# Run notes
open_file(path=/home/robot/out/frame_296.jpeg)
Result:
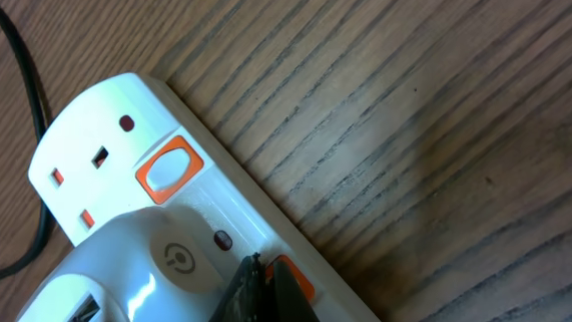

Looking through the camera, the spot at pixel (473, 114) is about 10.2 cm away.
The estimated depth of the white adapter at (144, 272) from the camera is 7.5 cm.
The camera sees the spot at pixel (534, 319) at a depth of 10.0 cm.
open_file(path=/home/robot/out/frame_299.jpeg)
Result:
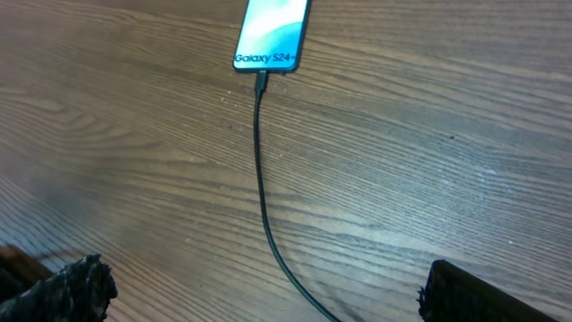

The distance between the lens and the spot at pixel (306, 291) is 26.0 cm.
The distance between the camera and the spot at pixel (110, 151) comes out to 38.8 cm.
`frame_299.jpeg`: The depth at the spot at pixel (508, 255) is 24.5 cm.
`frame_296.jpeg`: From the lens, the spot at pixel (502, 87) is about 9.9 cm away.
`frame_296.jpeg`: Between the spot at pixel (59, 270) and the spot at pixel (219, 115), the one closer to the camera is the spot at pixel (59, 270).
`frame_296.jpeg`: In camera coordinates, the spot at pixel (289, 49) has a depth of 11.7 cm.
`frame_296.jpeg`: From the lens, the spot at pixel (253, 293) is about 7.0 cm away.
